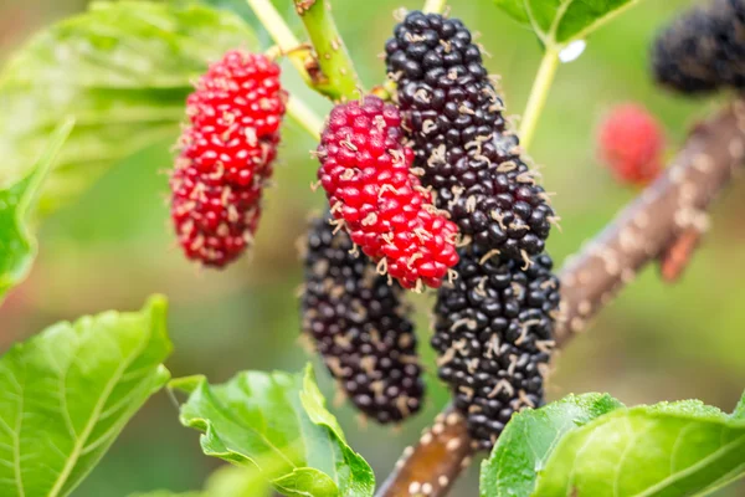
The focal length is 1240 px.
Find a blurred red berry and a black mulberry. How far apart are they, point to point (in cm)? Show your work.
Blurred red berry: at (227, 157), depth ≈ 14.8 cm
Black mulberry: at (466, 138), depth ≈ 14.0 cm
Gap across the image ≈ 2.8 cm
Depth gap = 14.8 − 14.0 = 0.8 cm
Straight-line distance = √(gap across the image² + depth gap²) = √(2.8² + 0.8²) = 2.9 cm
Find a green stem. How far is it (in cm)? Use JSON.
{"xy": [538, 95], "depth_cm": 16.1}
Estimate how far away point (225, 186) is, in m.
0.151
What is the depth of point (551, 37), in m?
0.162
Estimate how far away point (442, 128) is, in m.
0.140
